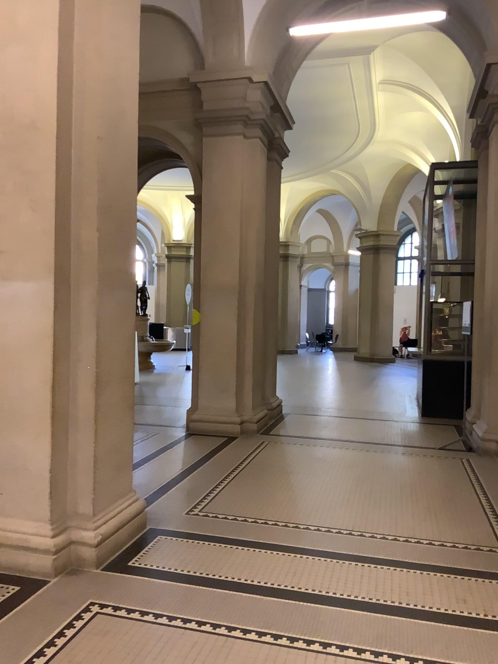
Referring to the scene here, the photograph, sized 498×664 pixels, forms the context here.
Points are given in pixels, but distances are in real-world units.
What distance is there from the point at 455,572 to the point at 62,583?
2355 mm

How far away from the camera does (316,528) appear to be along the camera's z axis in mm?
4108

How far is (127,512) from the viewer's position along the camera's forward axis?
3.87 meters

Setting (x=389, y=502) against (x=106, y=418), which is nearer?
(x=106, y=418)

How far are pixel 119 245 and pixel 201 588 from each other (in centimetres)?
217

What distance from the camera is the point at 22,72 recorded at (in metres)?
3.36

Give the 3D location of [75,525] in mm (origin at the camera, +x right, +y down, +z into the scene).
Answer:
(-1072, 1195, 3451)

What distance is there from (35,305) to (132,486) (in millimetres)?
2051

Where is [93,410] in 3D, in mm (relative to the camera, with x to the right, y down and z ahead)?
(-980, 494, 3518)

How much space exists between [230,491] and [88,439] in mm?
1727

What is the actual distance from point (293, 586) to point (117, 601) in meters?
0.99

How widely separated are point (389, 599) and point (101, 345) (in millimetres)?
2274

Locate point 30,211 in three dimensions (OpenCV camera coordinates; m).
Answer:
(-1.33, -0.74, 3.39)

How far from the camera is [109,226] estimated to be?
141 inches

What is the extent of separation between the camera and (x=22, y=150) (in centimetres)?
339

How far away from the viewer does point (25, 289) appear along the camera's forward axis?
3420 mm

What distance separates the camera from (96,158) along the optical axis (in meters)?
3.50

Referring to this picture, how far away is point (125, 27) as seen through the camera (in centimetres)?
377

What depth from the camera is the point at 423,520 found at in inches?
168
